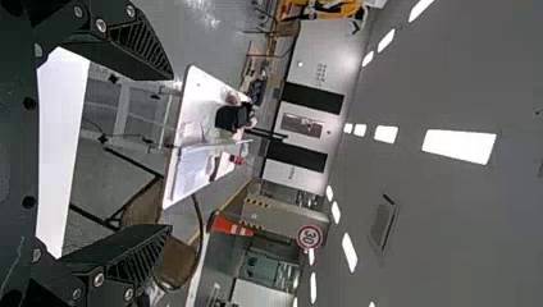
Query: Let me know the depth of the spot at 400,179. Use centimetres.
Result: 395.8 centimetres
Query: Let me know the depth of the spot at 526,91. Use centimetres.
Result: 209.8 centimetres
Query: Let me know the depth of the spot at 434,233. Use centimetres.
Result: 280.5 centimetres
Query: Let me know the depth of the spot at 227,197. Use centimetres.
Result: 627.6 centimetres
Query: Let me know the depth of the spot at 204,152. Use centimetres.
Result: 143.9 centimetres
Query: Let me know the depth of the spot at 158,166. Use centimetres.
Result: 257.4 centimetres
